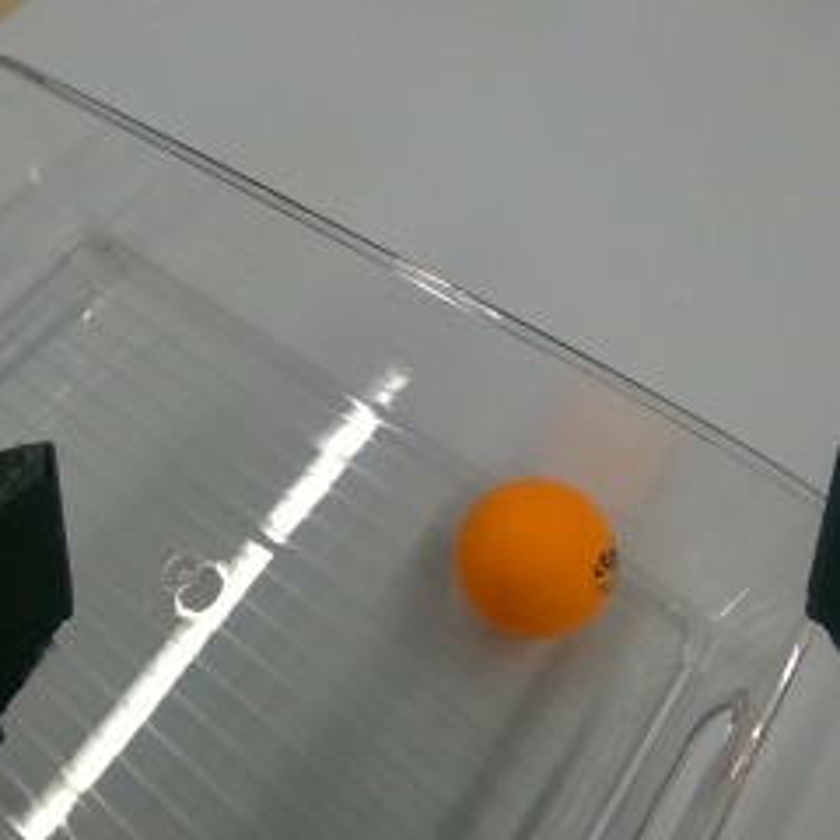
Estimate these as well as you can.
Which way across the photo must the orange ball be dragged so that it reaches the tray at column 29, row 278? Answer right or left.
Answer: left
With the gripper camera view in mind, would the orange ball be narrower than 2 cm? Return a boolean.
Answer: false
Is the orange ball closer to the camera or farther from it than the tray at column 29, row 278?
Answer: closer
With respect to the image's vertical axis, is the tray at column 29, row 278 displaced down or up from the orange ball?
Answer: up
